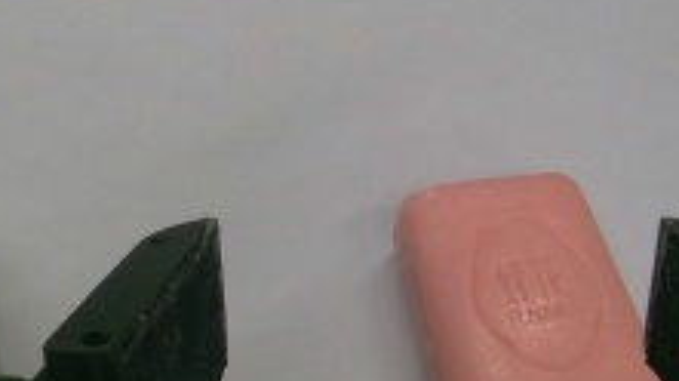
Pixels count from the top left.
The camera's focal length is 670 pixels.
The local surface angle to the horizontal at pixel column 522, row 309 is 1°.
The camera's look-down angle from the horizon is 53°.
